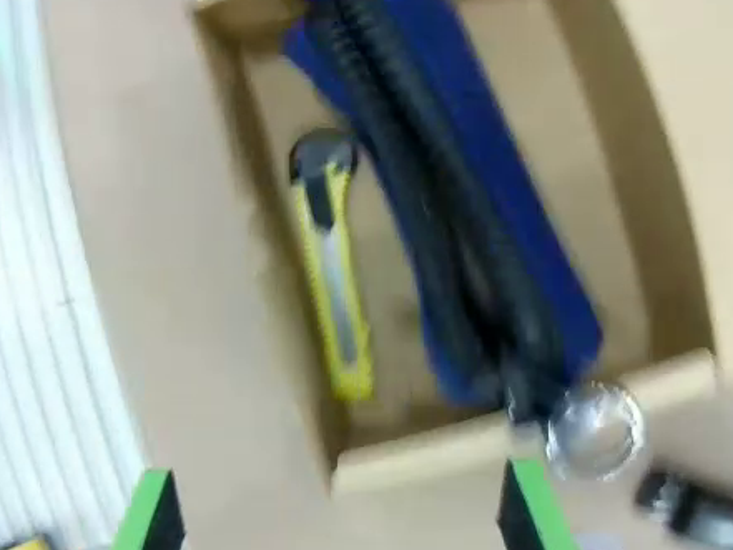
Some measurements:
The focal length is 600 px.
Operator: Find which of the yellow utility knife @ (336, 286) and the pouch @ (456, 196) lies farther from the camera.
Robot: The yellow utility knife.
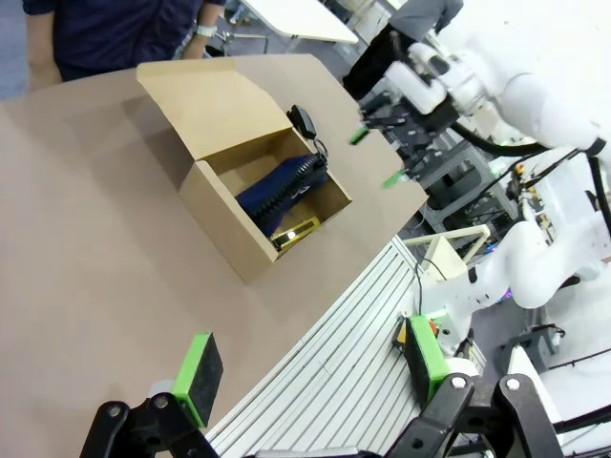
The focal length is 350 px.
Operator: Find which of the box @ (215, 205) and the stapler @ (304, 118) lies farther from the camera.
Robot: The stapler.
